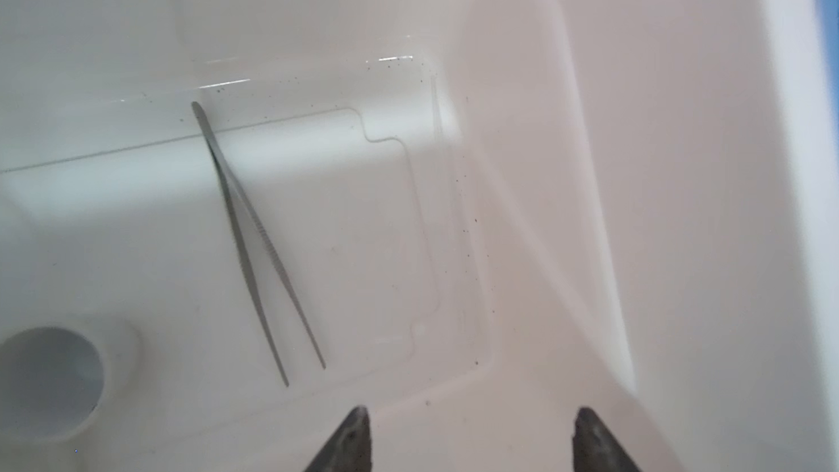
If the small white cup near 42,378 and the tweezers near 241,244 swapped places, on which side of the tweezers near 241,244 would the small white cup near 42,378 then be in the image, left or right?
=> right
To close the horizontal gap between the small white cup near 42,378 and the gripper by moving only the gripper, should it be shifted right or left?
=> left
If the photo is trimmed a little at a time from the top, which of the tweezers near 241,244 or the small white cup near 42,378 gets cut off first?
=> the tweezers
